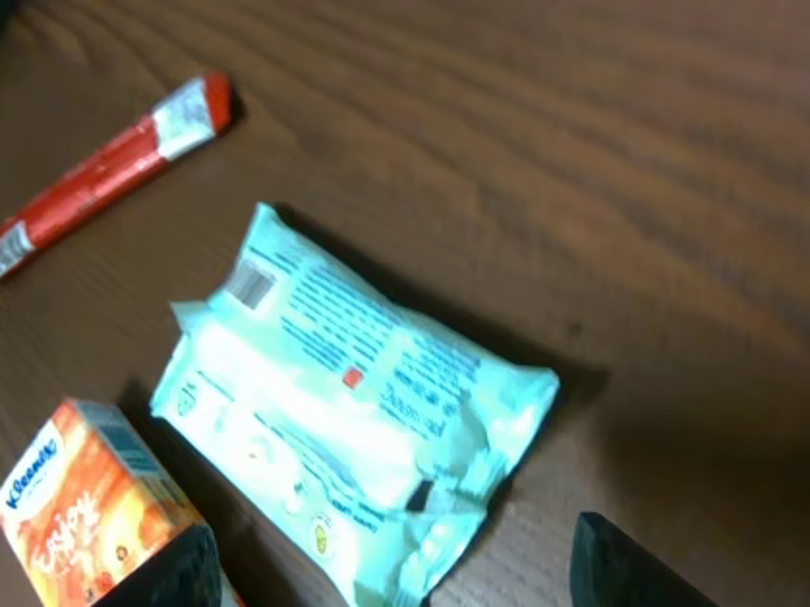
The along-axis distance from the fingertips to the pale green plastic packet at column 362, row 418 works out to 73 mm.
